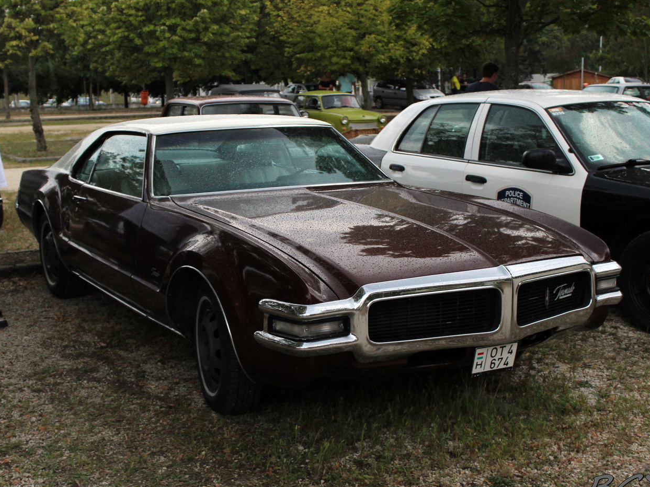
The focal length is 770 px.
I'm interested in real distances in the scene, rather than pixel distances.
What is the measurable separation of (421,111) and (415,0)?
34.6 feet

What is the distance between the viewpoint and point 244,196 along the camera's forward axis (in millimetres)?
4574

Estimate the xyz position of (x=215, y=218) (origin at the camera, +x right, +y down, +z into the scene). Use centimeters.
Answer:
(-58, -13, 404)

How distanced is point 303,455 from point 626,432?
1.59 m

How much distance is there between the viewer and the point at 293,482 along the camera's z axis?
331 centimetres

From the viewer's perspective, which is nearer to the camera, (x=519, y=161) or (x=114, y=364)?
(x=114, y=364)

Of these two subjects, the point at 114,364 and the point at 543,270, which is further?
the point at 114,364

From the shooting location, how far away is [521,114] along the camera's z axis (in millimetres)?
6171

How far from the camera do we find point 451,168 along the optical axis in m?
6.52

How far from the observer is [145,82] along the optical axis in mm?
30765

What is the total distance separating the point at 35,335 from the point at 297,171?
2233mm

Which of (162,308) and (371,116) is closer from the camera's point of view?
(162,308)

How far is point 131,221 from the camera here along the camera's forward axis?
4618 mm

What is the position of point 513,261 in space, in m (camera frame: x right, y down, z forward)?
(0.87, 0.08, 3.57)

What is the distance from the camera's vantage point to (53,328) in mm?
5564

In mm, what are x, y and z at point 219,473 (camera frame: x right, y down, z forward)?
(-468, 1025, 3404)

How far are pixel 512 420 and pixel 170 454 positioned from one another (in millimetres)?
1680

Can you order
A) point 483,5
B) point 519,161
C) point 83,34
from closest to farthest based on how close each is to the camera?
point 519,161 → point 483,5 → point 83,34

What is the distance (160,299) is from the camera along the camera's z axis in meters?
4.23

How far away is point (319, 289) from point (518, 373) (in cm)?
184

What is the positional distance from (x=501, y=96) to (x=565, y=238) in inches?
105

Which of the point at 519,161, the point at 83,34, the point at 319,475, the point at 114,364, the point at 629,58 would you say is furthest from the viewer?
the point at 629,58

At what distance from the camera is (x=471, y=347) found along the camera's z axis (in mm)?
3543
